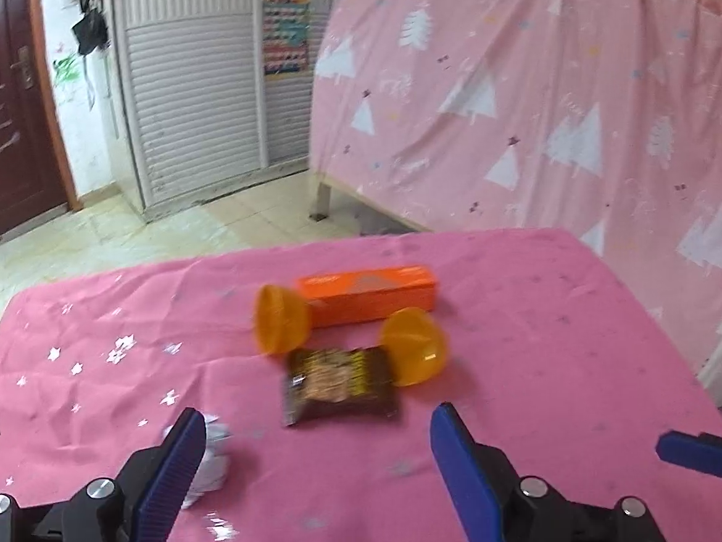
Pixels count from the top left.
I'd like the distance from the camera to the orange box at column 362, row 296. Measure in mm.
234mm.

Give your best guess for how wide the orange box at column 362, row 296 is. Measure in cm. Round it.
3cm.

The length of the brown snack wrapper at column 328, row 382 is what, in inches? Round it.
2in.

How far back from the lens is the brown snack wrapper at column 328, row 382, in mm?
197mm.

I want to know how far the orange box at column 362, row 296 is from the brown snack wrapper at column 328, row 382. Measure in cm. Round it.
6cm.

